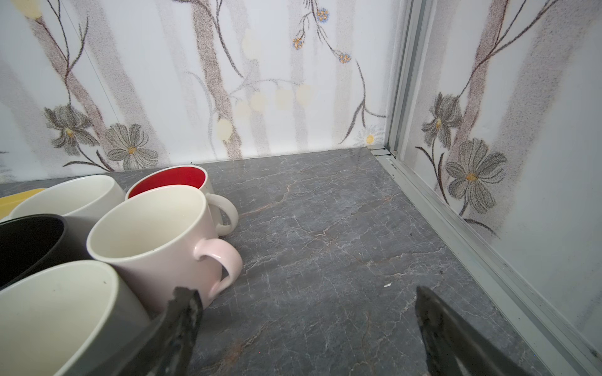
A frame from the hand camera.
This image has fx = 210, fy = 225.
<question>What advance is still needed to bring the fingertips level with the handle at x=216, y=248?</question>
<answer>around 2.3 inches</answer>
<question>tcp to the mug at x=155, y=235 along the approach axis, how far</question>
<answer>around 3.8 inches</answer>
<question>How far to the side of the end effector does the mug at x=155, y=235 lie?</question>
<answer>left by 5.6 inches</answer>
<question>what's the side-to-side gap from the fingers to the handle at x=216, y=248</question>
<answer>left by 2.6 inches</answer>
